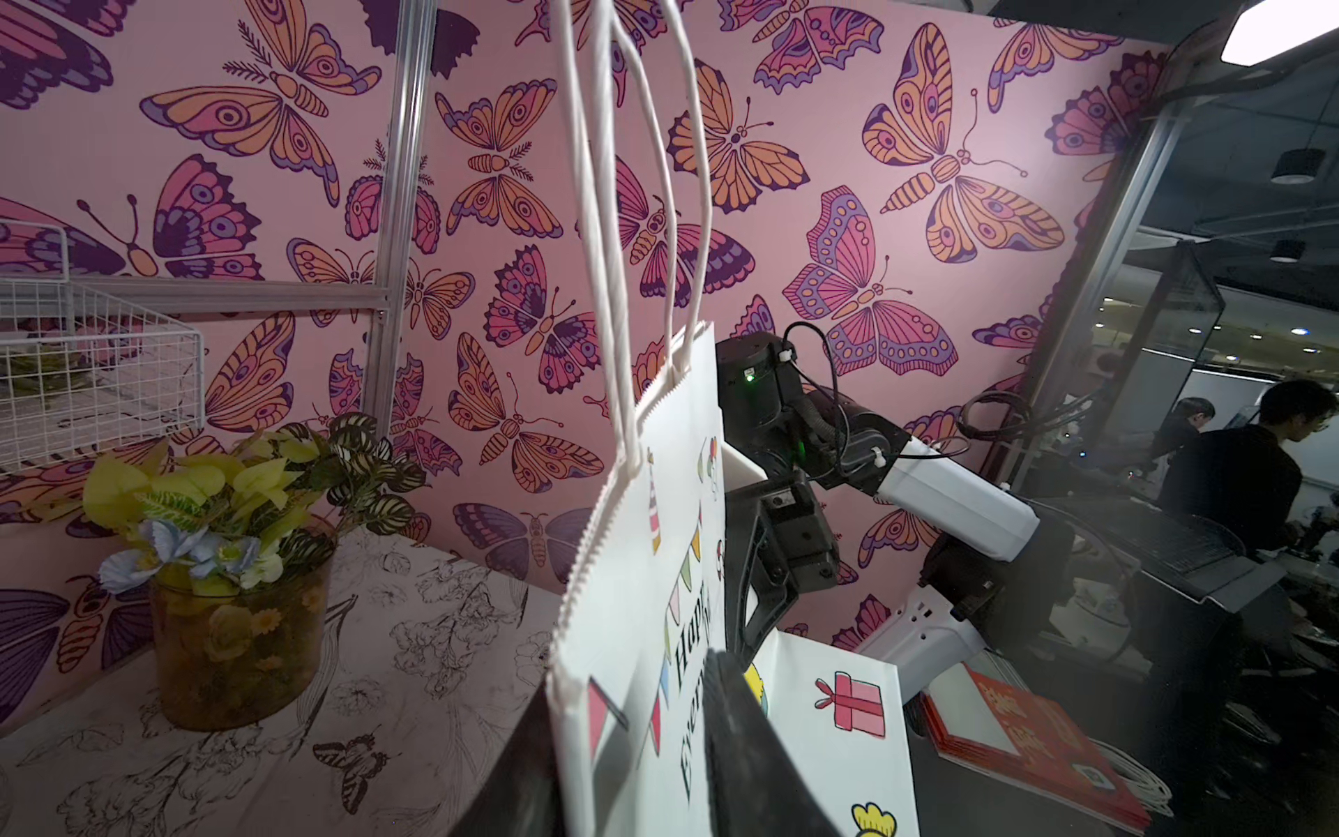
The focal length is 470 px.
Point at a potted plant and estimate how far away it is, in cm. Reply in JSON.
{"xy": [220, 530], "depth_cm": 45.0}
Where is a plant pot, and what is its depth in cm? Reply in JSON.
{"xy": [234, 646], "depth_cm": 47.8}
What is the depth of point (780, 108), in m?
0.649
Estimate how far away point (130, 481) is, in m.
0.456
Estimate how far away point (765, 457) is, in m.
0.348
